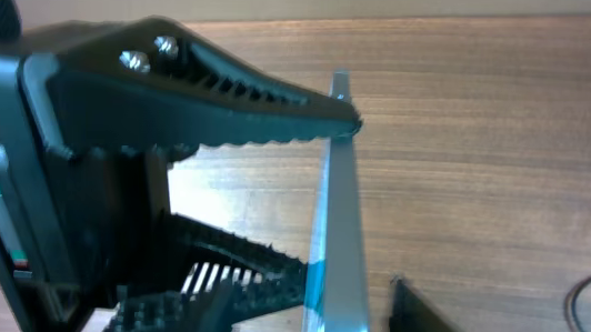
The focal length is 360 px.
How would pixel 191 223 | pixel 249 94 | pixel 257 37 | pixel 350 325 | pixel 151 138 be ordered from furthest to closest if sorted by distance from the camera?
pixel 257 37 → pixel 191 223 → pixel 249 94 → pixel 151 138 → pixel 350 325

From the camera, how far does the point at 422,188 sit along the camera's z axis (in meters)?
0.442

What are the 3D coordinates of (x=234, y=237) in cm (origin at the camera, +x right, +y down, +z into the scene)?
(-2.8, 3.3, 17.0)

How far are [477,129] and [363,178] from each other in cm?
16.2

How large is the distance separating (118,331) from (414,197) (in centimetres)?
37.9

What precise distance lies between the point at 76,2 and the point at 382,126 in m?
0.531

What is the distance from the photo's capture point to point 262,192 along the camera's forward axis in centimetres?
47.7

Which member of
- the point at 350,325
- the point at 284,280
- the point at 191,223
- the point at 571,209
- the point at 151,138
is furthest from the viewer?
the point at 571,209

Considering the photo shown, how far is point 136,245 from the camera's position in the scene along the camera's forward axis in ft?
0.509

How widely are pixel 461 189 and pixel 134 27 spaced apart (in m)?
0.417

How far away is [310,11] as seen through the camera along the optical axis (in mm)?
556

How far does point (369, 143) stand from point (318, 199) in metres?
0.101

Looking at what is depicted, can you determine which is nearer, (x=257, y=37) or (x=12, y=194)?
(x=12, y=194)

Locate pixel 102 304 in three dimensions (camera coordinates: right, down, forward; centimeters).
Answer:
(-7.4, 5.3, 14.1)

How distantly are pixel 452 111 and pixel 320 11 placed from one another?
0.828 ft

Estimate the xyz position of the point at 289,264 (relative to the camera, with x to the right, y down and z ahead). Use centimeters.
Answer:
(-0.2, 4.3, 15.7)

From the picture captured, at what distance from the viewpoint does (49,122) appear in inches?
3.32

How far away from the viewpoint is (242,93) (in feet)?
0.401

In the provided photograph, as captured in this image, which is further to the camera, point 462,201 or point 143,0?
point 143,0

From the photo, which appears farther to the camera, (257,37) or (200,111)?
(257,37)

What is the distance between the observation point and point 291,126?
0.337 feet

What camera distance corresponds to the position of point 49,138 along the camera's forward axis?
87 millimetres

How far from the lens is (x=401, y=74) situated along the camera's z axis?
505mm
